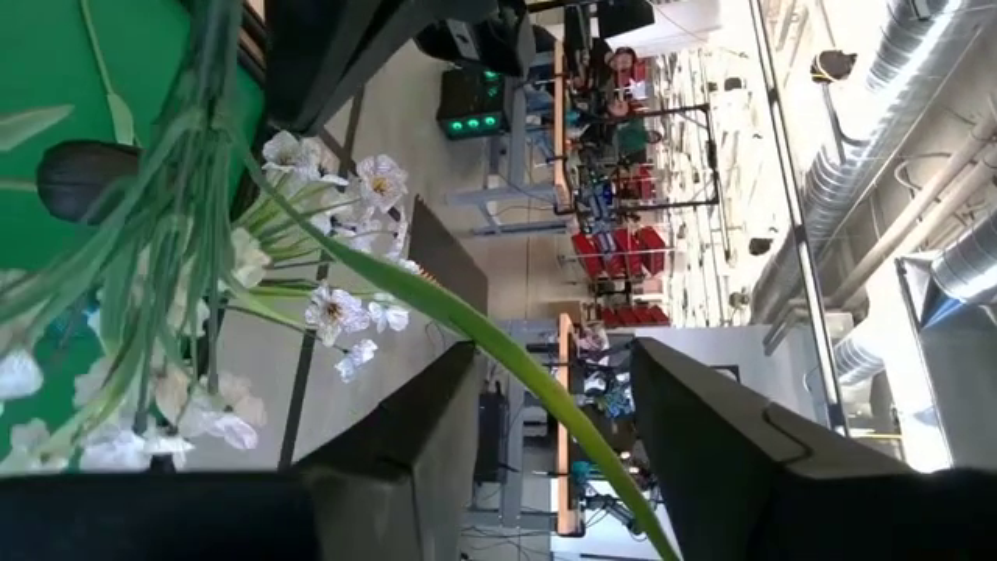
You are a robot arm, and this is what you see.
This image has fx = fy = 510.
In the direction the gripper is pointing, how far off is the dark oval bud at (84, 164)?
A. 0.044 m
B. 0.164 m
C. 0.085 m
C
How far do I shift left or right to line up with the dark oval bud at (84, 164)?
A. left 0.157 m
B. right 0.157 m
A
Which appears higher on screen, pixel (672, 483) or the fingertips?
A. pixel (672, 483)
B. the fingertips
B
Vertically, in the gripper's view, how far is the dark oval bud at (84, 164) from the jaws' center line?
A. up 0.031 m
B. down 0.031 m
A
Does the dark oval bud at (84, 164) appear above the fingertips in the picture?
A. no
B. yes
B
